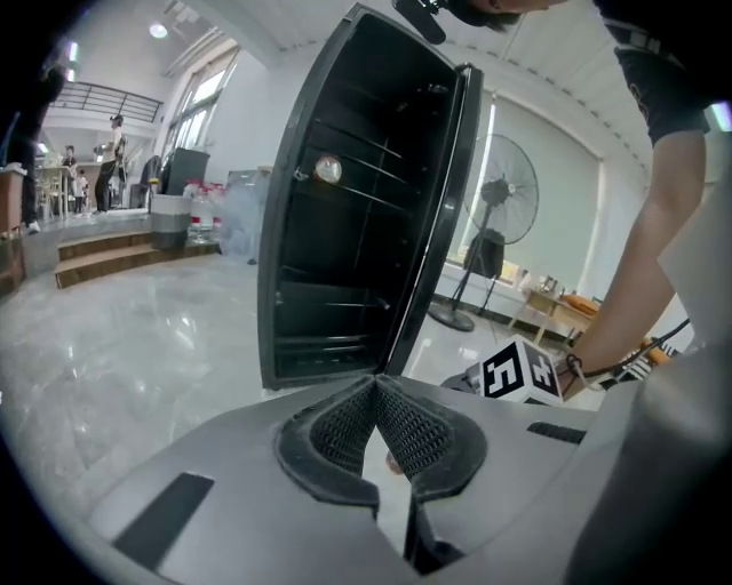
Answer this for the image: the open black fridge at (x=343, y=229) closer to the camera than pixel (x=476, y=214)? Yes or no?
yes

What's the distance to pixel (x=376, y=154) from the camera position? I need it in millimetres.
about 569 millimetres

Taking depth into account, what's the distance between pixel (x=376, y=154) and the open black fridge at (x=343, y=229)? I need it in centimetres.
about 32.3 centimetres

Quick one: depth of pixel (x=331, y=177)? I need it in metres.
about 0.329 metres

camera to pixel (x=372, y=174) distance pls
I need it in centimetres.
about 59.4 centimetres

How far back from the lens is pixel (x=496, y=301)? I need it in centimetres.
about 151.8 centimetres

